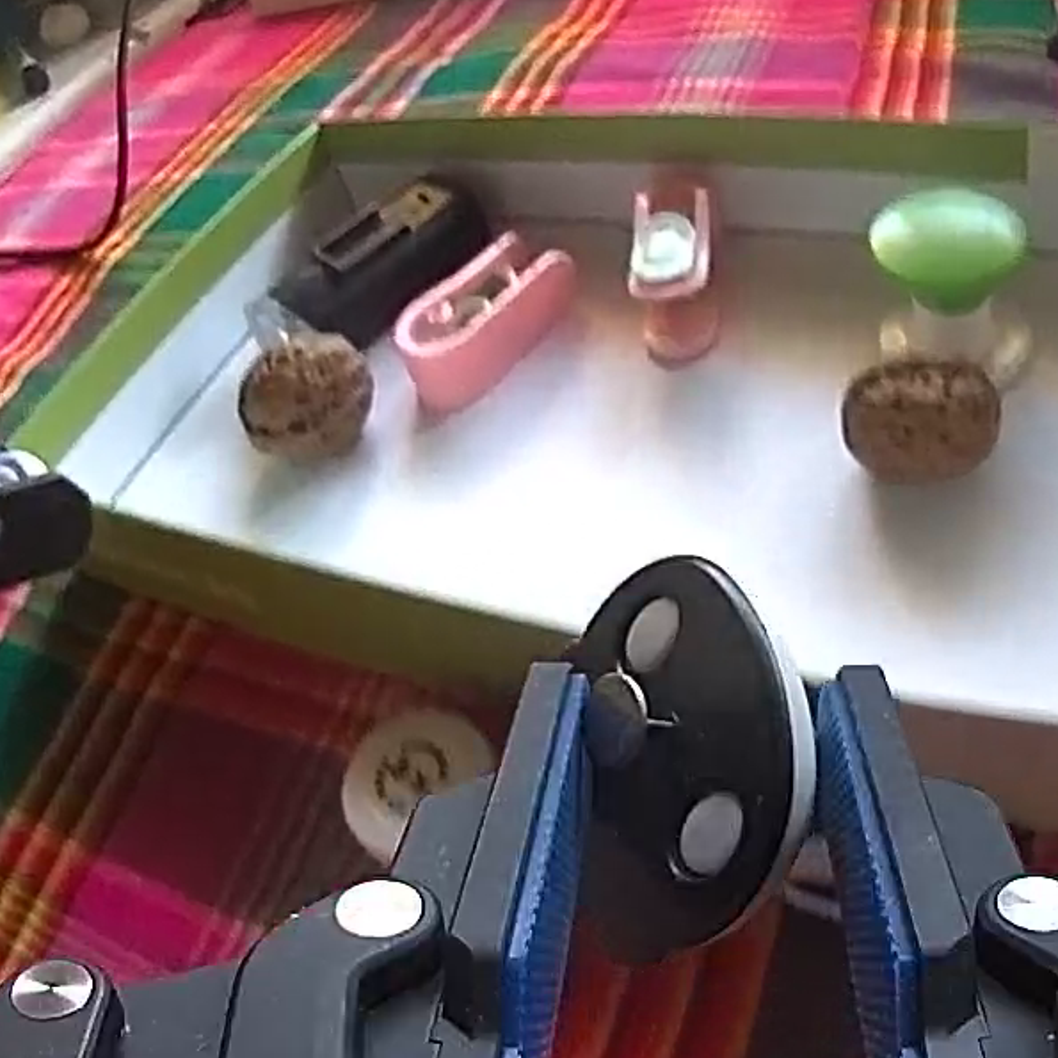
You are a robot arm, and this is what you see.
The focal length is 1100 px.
**How far is the green-topped knob at (952, 246) located from the black disc at (696, 735)?**
~0.132 m

**Longest visible extent of the pink clip at (488, 310)?**
~0.048 m

